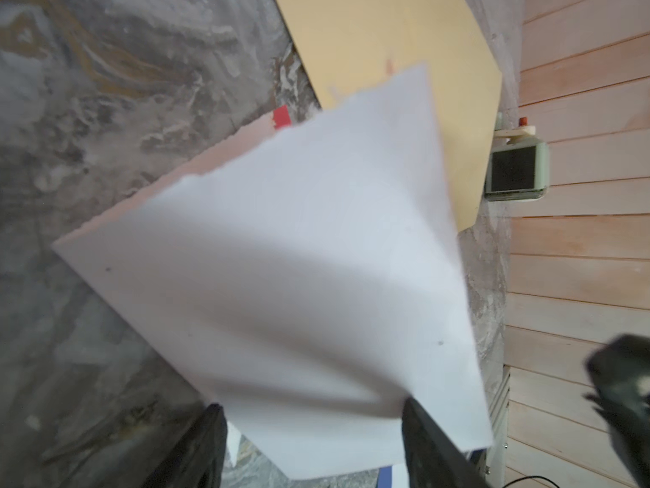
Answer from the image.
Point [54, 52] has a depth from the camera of 2.5 inches.
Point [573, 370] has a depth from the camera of 20.0 inches.
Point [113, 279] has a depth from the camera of 2.9 inches.
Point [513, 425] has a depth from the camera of 22.7 inches.
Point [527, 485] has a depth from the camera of 22.5 inches.
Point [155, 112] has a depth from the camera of 3.2 inches.
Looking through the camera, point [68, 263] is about 2.6 inches away.
